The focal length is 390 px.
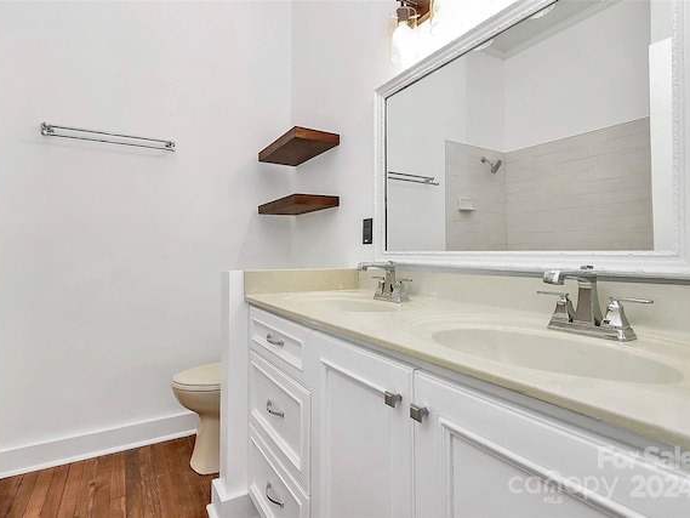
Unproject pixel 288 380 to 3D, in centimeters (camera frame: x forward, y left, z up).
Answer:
(112, 16, -34)

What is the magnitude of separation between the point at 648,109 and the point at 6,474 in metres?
2.62

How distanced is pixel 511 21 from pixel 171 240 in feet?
5.81

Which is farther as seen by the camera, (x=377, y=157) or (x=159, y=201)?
(x=159, y=201)

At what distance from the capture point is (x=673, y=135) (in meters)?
0.81

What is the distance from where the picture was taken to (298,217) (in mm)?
2347

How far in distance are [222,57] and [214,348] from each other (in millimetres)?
1642

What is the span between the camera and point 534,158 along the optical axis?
1.10m

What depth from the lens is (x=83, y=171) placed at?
187 cm

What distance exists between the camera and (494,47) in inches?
47.3

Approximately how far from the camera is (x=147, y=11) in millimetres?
2007

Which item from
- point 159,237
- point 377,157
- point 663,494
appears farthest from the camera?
point 159,237

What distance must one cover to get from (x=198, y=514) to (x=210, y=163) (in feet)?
5.46

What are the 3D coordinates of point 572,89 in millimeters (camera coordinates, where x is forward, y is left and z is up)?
(1021, -580, 433)

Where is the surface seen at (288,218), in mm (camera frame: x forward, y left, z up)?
(2425, 353, 247)

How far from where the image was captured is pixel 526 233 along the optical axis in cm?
110

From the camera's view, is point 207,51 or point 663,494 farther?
point 207,51

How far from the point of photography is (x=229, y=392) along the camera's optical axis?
144 centimetres

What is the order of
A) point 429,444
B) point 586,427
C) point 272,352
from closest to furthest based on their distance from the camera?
point 586,427 < point 429,444 < point 272,352

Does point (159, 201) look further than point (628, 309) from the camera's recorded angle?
Yes

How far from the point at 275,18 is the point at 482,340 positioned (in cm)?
231

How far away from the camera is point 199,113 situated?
2.15 meters

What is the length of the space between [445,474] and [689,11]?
38.7 inches
